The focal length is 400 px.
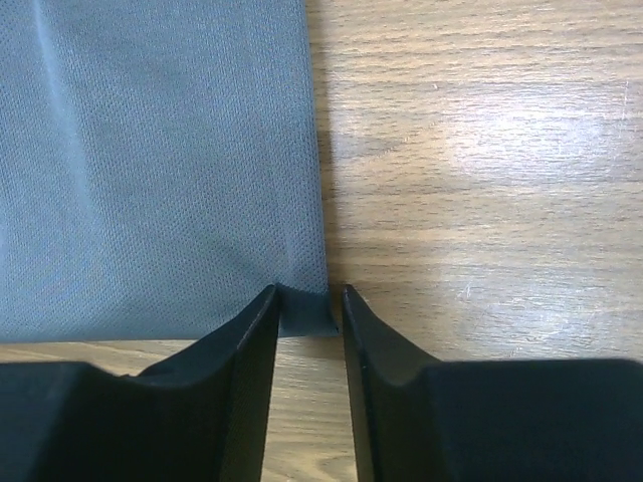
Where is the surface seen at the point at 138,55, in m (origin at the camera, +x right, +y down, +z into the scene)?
(-0.070, -0.071, 0.148)

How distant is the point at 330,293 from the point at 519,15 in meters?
0.113

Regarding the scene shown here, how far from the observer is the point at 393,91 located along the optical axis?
0.445ft

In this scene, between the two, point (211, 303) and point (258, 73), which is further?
point (211, 303)

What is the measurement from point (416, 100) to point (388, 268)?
0.197 ft

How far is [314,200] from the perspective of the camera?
0.476 ft

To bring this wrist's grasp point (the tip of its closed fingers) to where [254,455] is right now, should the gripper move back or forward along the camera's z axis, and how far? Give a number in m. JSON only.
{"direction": "back", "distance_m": 0.054}

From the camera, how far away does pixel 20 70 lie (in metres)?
0.159

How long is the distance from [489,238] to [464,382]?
11.6cm

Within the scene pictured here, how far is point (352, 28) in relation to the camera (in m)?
0.134

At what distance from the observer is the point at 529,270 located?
0.138 m

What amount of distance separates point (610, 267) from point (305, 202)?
0.107 meters

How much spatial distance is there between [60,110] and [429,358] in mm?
171

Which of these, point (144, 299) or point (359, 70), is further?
point (144, 299)

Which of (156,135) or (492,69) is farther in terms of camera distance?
(156,135)

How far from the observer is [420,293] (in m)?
0.147

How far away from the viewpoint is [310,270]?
15.0 cm

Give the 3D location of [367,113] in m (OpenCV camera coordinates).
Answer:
(0.015, -0.045, 0.139)

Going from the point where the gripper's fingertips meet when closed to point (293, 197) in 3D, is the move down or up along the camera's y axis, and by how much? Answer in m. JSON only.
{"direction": "up", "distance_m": 0.037}

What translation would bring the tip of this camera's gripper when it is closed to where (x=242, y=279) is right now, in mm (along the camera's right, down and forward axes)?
(-27, -5, 9)

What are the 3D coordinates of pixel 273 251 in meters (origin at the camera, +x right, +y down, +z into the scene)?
(-0.020, 0.003, 0.153)

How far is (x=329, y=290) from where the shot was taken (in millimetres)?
153

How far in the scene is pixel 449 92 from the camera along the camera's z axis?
13.2 cm

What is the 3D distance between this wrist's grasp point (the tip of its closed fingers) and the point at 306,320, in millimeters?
12
